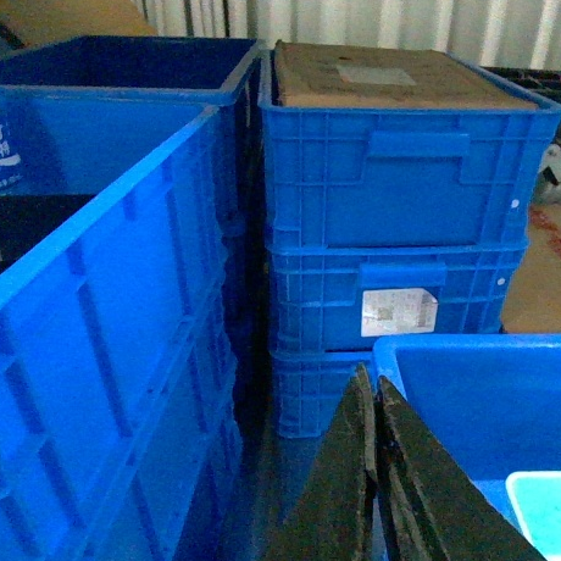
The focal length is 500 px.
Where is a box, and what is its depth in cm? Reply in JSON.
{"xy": [455, 171], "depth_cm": 53.1}
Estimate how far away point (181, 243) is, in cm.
40.2
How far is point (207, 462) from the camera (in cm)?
51.7
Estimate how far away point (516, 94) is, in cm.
58.5
